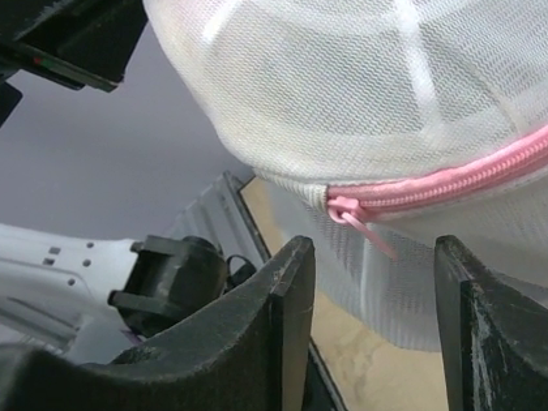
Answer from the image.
The camera depth at the surface at x=162, y=59 is 27.8 inches.
The estimated distance from the surface at x=347, y=110 to the surface at x=162, y=59 is 24.0 inches.
The camera sees the surface at x=543, y=30 at a depth of 4.9 inches.
In camera coordinates, the surface at x=347, y=110 has a depth of 5.3 inches.
Measured point to point, the surface at x=84, y=243 and the surface at x=509, y=268 are 16.2 inches apart.
The depth of the surface at x=235, y=296 is 4.1 inches.
From the look of it, the surface at x=84, y=243 is 19.8 inches from the camera.
The z-distance from the camera to the surface at x=509, y=268 is 6.2 inches.
